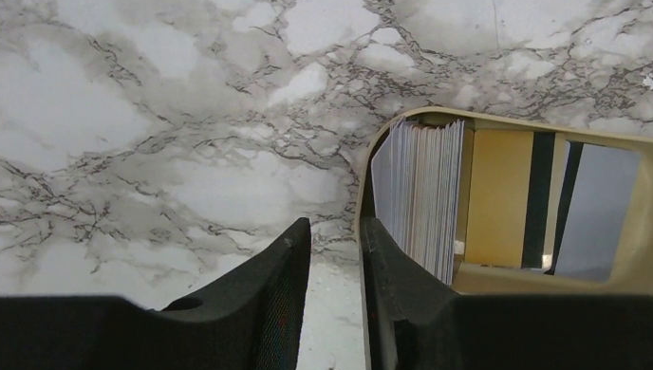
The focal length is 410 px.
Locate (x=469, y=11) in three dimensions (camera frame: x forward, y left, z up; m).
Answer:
(0.240, -0.087, 0.105)

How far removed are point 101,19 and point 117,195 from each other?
0.371 feet

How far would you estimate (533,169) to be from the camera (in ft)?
0.793

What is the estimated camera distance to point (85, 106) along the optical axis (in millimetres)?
275

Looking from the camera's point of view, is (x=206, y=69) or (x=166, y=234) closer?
(x=206, y=69)

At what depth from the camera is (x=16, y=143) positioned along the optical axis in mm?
284

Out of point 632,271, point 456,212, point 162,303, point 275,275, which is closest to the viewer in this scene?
point 275,275

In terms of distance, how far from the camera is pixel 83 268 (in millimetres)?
295

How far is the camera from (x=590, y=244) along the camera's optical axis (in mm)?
248

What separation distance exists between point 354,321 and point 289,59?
0.178 metres

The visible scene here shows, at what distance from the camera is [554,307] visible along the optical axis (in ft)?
0.106

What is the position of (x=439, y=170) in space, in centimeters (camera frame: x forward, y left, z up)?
(20.2, -5.7, 0.7)

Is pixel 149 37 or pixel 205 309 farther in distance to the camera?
pixel 149 37

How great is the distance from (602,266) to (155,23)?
1.055 feet

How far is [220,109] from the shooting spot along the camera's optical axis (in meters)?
0.266

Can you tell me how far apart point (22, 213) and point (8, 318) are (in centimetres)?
31.5

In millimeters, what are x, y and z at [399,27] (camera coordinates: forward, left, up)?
(246, -45, 96)

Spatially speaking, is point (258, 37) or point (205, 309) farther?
point (258, 37)

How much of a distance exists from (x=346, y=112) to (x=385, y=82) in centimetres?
3.1

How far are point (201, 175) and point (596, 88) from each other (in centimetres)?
25.6

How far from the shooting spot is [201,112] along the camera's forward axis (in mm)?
268

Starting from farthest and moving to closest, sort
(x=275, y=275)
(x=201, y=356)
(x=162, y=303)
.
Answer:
(x=162, y=303) → (x=275, y=275) → (x=201, y=356)

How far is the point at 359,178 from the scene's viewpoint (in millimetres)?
265
